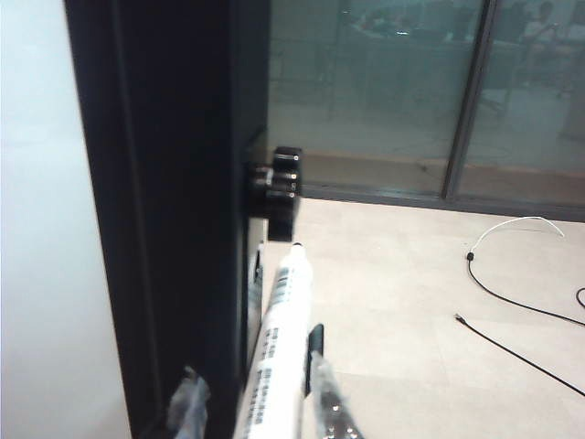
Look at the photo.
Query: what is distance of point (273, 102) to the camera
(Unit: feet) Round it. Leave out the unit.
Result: 7
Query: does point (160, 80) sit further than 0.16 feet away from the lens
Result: yes
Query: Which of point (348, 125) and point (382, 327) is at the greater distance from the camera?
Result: point (348, 125)
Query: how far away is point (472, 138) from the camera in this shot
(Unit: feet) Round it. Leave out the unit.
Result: 7
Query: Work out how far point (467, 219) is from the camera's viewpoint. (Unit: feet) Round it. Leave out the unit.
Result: 7
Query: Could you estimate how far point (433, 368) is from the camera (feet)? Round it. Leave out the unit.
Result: 4
